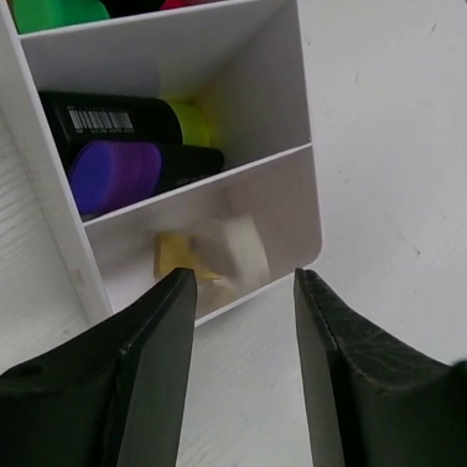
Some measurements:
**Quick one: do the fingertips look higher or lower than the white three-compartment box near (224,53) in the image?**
lower

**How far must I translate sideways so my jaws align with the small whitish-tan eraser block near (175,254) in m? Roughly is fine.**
left: 0.04 metres

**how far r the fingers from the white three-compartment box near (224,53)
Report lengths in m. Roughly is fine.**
0.10 metres

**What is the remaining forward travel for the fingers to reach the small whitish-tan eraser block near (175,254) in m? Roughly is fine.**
0.06 metres

